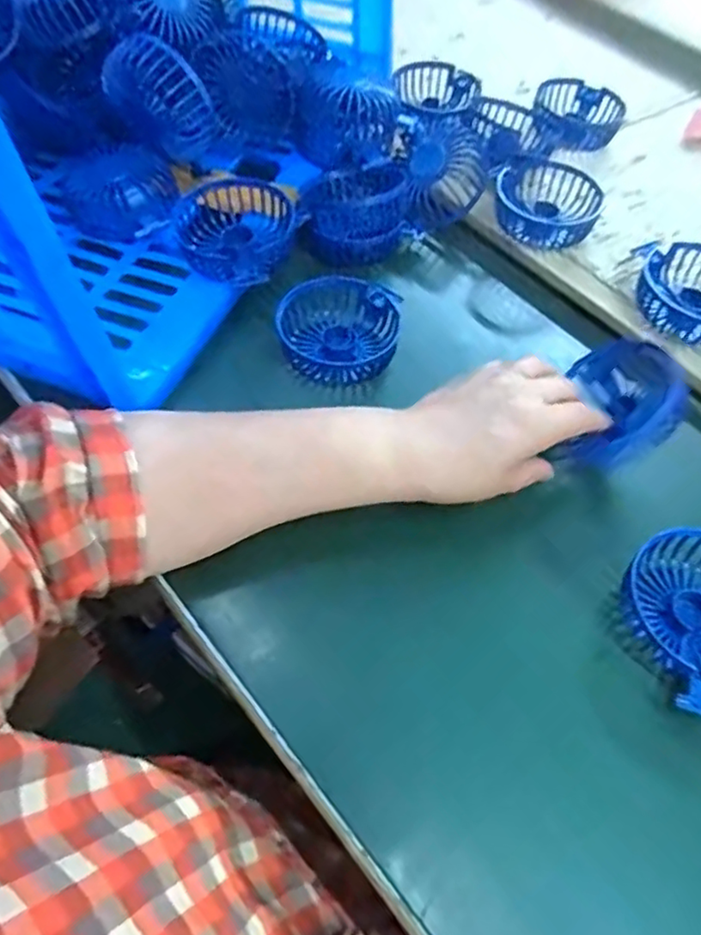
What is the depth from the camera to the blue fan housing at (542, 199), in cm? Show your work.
Edges: (494, 203), (603, 203)
True size parallel to the image plane ≈ 9.6 cm
Apparent size = 603 - 494 = 109 px
Focal length ≈ 620 px
Distance from the camera = focal length * true size / apparent size = 620 * 9.6 / 109 = 54.6 cm
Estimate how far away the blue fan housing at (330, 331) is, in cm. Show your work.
Edges: (274, 324), (400, 324)
True size parallel to the image plane ≈ 9.7 cm
Apparent size = 400 - 274 = 126 px
Distance from the camera = focal length * true size / apparent size = 620 * 9.7 / 126 = 47.7 cm
